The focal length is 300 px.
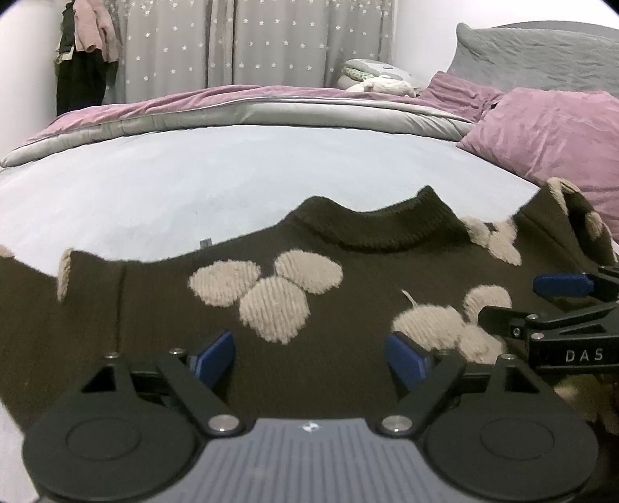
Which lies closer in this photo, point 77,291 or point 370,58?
point 77,291

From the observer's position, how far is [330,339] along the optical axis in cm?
15.4

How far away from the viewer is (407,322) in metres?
0.17

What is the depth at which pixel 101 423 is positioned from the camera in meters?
0.05

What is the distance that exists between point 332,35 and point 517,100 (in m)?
1.83

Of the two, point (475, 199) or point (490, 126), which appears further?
point (490, 126)

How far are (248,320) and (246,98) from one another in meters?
0.81

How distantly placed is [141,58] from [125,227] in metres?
2.28

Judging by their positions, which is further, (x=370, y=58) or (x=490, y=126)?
(x=370, y=58)

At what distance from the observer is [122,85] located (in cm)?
173.2

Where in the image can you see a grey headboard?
[544,51]

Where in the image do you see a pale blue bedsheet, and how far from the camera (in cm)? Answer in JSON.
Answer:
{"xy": [228, 178], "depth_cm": 39.4}

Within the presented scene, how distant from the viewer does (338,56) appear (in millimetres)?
2003

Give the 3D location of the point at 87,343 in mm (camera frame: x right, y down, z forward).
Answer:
(-115, 46, 114)

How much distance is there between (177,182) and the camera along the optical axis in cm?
38.0

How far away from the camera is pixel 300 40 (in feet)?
6.01

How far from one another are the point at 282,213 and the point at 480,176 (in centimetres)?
47.4

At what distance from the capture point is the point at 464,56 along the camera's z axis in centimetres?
115.4

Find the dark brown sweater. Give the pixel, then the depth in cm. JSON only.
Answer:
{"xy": [347, 309], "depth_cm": 17.5}

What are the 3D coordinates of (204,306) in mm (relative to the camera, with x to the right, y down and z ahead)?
(-61, 32, 162)
